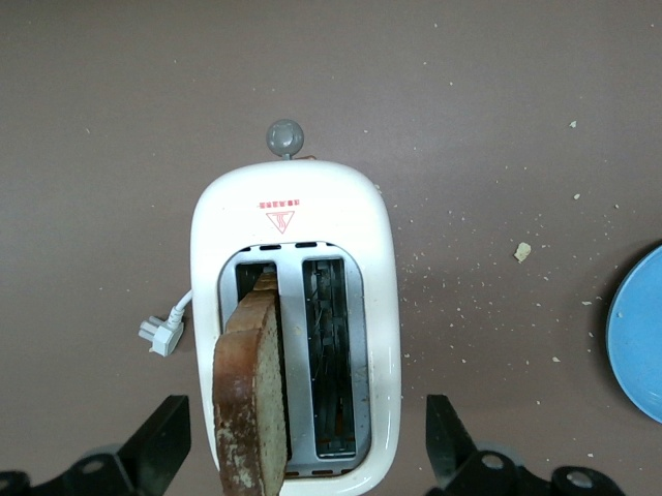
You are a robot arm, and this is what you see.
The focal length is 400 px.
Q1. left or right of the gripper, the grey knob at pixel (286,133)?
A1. Left.

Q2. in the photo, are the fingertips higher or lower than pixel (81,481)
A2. Higher.

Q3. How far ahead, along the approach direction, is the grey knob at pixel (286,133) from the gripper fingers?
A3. 10.1cm.

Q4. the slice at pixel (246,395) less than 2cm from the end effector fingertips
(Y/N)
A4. N.

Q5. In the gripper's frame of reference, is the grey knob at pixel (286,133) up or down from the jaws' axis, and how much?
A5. 12.9cm up.

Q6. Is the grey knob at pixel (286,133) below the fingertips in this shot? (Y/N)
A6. N.

